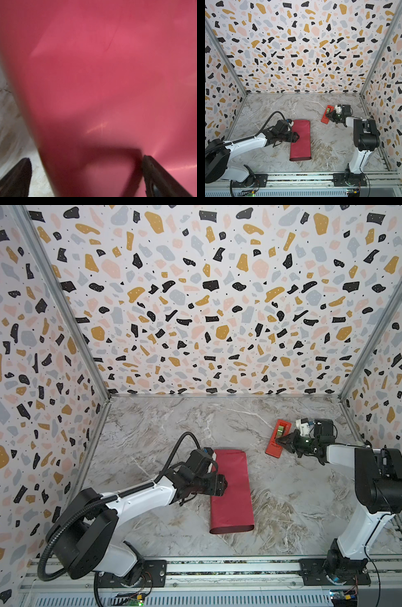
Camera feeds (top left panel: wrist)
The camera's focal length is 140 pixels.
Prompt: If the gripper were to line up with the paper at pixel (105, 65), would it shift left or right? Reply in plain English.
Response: To center on the paper at pixel (105, 65), the arm must translate right.

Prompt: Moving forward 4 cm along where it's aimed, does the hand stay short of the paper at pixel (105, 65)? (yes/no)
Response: no

